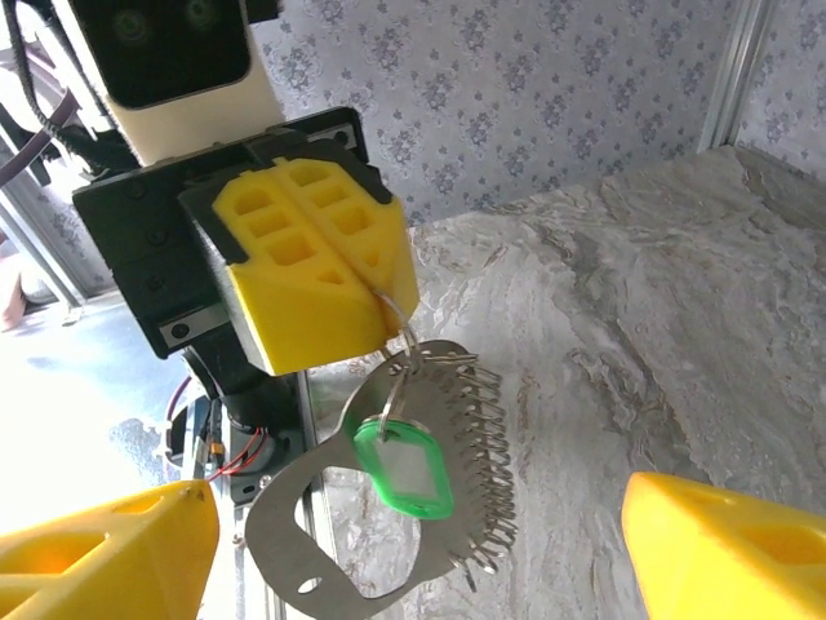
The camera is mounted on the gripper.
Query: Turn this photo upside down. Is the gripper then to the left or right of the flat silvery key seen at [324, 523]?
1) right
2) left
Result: 2)
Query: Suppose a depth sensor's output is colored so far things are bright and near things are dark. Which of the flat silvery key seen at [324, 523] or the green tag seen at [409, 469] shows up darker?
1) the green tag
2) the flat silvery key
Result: 1)
